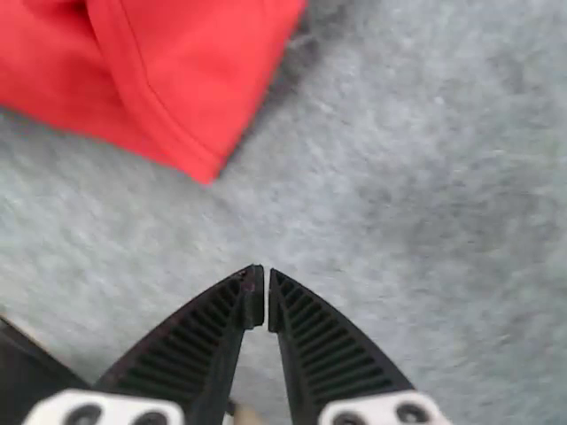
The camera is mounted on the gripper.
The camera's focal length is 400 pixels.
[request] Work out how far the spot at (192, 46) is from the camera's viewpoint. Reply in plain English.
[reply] From the lens, the spot at (192, 46) is about 17.0 centimetres away.
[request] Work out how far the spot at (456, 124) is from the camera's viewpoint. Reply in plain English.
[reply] From the lens, the spot at (456, 124) is about 18.7 centimetres away.
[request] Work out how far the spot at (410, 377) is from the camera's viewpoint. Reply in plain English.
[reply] From the lens, the spot at (410, 377) is about 22.9 centimetres away.
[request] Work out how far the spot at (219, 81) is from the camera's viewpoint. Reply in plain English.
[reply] From the lens, the spot at (219, 81) is about 17.4 centimetres away.
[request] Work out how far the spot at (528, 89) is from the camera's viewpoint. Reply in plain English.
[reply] From the lens, the spot at (528, 89) is about 18.3 centimetres away.
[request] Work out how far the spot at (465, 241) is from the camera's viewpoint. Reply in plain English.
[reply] From the lens, the spot at (465, 241) is about 20.4 centimetres away.
